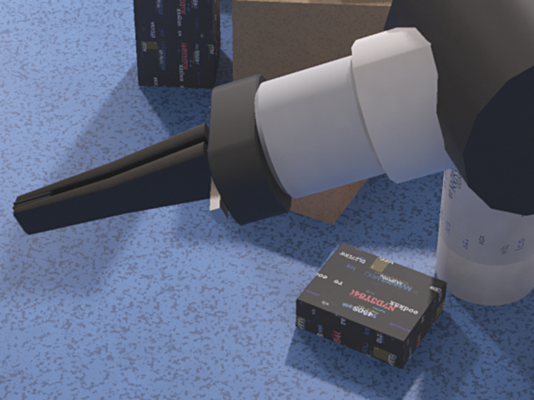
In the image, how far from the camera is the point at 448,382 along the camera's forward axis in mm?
1131

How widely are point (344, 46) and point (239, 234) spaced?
17.9cm

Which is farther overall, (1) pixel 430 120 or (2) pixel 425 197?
(2) pixel 425 197

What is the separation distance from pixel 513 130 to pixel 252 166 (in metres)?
0.128

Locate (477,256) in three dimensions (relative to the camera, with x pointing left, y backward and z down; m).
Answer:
(-0.150, -1.161, 0.040)

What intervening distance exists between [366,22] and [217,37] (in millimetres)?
165

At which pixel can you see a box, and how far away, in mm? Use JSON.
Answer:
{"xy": [370, 305], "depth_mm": 1149}

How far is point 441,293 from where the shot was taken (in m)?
1.166

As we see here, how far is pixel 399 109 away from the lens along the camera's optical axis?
765mm

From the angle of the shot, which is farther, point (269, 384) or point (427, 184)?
point (427, 184)

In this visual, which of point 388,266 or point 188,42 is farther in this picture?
point 188,42

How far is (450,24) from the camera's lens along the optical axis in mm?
760

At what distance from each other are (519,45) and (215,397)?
46.7cm

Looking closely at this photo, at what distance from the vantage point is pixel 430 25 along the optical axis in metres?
0.771

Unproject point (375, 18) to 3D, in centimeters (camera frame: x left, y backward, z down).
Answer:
(-8.5, -128.1, -14.3)

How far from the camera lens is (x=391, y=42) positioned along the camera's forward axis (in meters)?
0.779

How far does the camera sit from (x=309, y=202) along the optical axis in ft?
4.112

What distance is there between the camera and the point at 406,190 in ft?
4.227
